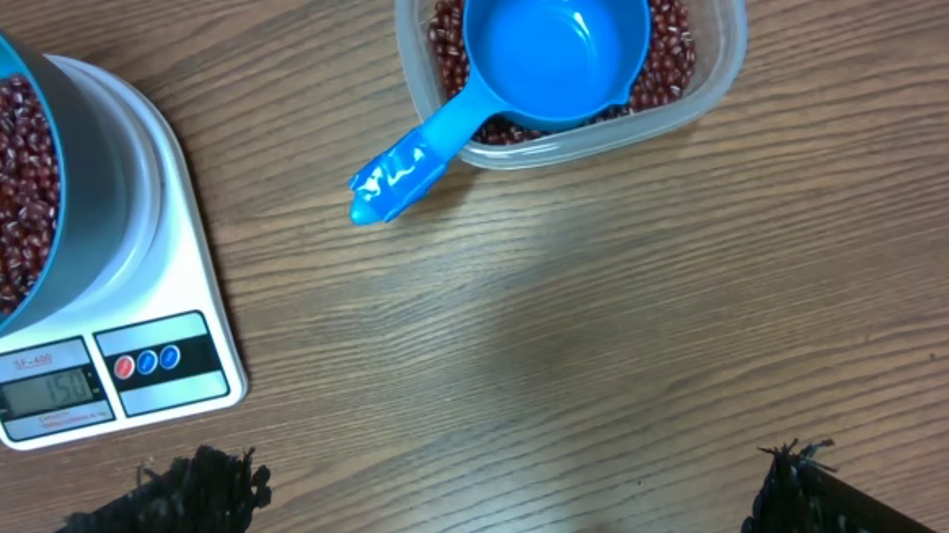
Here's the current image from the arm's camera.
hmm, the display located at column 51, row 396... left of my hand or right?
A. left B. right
A. left
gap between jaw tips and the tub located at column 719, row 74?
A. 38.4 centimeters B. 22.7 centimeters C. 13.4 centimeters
B. 22.7 centimeters
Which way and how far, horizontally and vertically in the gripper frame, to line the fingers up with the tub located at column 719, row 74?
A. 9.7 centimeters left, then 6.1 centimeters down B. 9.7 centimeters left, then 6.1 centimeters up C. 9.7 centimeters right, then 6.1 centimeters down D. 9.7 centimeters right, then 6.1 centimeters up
D. 9.7 centimeters right, then 6.1 centimeters up
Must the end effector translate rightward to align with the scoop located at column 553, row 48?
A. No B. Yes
B. Yes
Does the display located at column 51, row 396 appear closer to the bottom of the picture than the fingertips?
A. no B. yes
A. no
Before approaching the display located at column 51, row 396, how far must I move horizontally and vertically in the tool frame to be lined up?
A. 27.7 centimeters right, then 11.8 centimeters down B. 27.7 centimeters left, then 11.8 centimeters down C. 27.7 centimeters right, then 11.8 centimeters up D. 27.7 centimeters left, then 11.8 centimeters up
B. 27.7 centimeters left, then 11.8 centimeters down
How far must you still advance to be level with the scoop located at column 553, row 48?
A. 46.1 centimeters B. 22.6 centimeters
B. 22.6 centimeters
